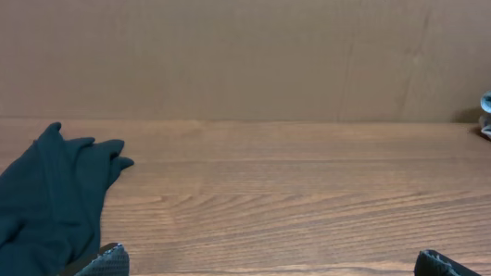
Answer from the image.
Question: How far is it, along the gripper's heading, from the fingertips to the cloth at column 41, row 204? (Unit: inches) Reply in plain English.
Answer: Projected onto the approach axis, the distance from the fingertips to the cloth at column 41, row 204 comes to 8.2 in.

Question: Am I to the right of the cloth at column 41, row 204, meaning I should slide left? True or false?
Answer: true

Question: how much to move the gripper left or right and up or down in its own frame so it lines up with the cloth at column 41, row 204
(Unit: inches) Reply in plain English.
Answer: To center the cloth at column 41, row 204 on the tool axis, the gripper moves 10.4 in left and 5.0 in down.

